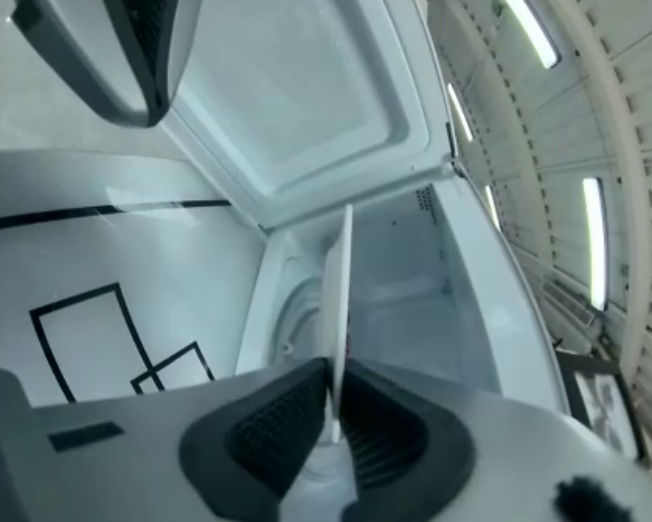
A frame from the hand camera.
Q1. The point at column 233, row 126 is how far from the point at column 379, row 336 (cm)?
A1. About 40.6 centimeters.

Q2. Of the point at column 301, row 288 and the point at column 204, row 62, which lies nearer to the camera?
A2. The point at column 204, row 62 sits closer.

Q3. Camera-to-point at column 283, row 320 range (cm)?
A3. Somewhere near 23.9 centimeters.

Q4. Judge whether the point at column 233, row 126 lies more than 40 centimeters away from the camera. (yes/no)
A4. No.

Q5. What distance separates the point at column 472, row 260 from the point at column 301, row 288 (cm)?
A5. Around 18.9 centimeters.

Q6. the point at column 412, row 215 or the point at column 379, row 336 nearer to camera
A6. The point at column 412, row 215 is closest.

